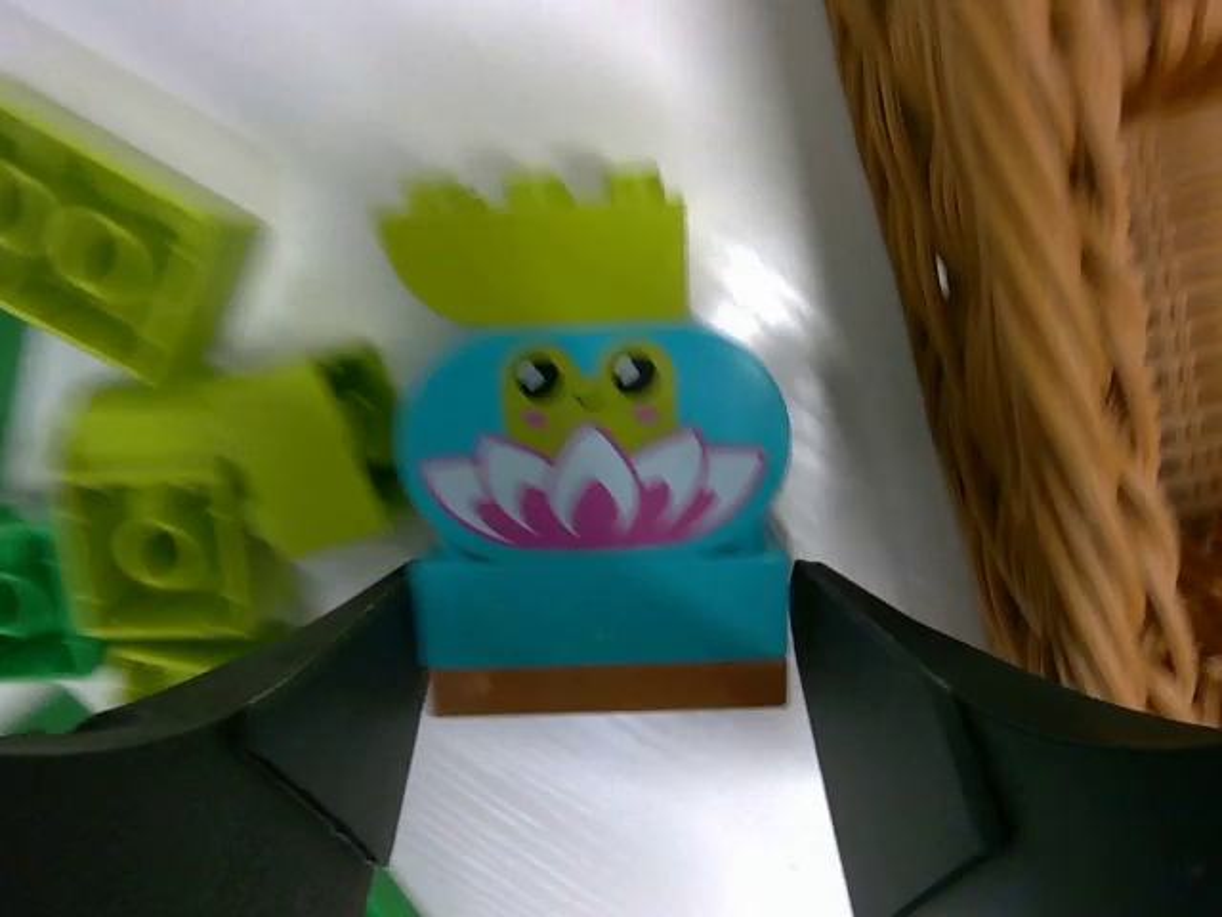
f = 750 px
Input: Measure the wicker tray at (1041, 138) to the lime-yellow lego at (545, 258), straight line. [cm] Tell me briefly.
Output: approx 6.6 cm
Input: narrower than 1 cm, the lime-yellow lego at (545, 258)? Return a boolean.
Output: False
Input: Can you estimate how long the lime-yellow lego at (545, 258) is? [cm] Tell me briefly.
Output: 4.6 cm, roughly.
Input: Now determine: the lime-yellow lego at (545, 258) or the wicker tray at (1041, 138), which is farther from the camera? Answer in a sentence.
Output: The lime-yellow lego is further.
